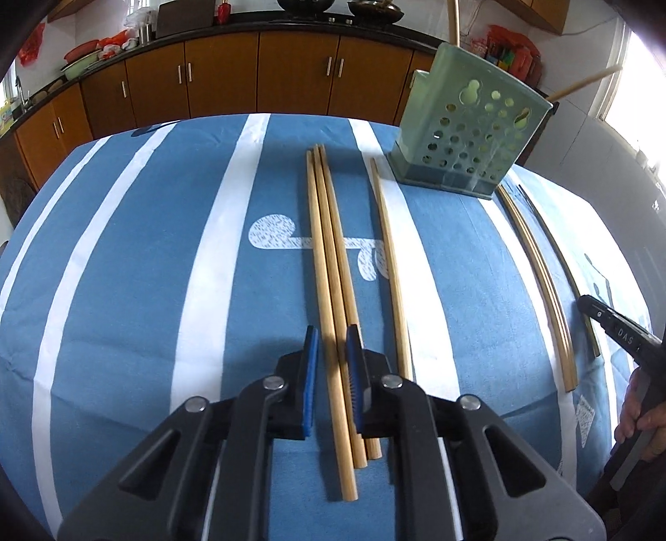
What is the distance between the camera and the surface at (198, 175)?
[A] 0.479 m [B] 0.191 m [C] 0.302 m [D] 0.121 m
B

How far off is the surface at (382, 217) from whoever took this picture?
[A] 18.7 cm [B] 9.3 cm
A

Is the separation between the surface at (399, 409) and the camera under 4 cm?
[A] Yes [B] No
B

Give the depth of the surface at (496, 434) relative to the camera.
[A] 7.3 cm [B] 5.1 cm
B

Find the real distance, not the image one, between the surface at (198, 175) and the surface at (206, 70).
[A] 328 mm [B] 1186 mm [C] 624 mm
B

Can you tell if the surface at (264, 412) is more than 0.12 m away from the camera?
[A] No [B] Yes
A

